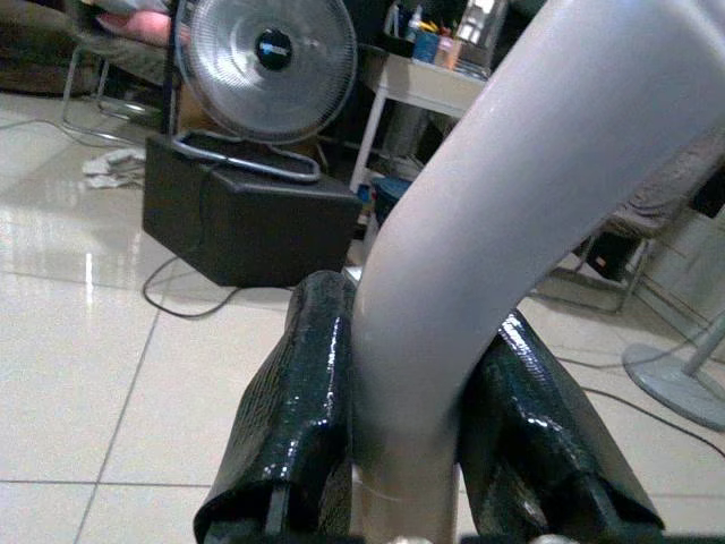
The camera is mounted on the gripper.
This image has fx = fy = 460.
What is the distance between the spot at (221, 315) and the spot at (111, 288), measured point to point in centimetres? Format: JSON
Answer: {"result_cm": 24.8}
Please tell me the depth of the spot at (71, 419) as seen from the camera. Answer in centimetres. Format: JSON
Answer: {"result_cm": 75.1}
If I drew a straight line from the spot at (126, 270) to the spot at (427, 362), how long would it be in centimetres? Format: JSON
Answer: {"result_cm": 117.4}
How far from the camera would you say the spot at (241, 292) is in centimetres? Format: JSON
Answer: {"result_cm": 114.7}
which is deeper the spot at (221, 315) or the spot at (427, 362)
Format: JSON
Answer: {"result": "spot at (221, 315)"}
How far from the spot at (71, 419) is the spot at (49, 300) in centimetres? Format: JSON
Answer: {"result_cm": 31.0}
